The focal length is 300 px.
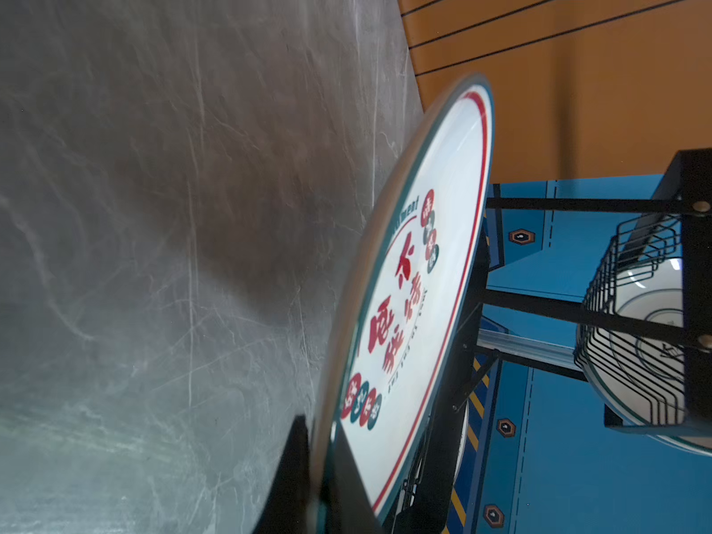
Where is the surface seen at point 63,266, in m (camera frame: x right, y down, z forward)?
(-0.120, 0.000, 0.108)

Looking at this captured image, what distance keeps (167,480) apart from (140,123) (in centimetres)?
17.7

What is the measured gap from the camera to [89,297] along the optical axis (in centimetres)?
11.7

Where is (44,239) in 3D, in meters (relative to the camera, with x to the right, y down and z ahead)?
(-0.122, -0.010, 0.102)

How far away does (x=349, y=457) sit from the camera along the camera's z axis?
3.00 inches

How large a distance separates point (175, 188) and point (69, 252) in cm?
5.3

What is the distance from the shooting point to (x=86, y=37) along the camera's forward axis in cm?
10.6

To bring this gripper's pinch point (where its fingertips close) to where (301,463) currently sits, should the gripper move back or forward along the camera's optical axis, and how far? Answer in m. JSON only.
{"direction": "back", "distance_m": 0.024}

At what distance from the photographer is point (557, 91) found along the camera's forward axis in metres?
0.403

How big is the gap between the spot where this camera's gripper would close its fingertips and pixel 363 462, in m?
0.067

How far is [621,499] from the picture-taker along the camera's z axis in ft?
2.464

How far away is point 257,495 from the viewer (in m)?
0.220

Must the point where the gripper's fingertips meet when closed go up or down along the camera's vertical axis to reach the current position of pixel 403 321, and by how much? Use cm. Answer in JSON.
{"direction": "up", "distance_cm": 2.3}

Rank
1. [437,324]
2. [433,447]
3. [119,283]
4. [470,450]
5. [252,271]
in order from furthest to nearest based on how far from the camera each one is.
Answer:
[470,450] → [433,447] → [437,324] → [252,271] → [119,283]

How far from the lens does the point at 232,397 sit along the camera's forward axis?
0.622 ft

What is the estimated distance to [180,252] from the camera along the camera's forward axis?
0.489 ft

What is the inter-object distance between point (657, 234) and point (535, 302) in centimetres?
22.3

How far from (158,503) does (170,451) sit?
0.026m

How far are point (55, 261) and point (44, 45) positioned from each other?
7.7cm

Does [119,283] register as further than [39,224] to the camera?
Yes

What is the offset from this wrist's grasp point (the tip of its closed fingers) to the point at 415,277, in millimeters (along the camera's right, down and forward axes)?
(43, -45, 67)

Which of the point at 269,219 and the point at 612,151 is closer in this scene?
the point at 269,219

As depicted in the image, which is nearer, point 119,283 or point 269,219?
point 119,283

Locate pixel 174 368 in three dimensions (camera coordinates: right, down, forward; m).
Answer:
(-0.100, 0.052, 0.153)

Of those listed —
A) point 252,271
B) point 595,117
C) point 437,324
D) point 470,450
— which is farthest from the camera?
point 470,450

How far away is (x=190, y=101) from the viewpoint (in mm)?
144

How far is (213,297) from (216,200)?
5.3 cm
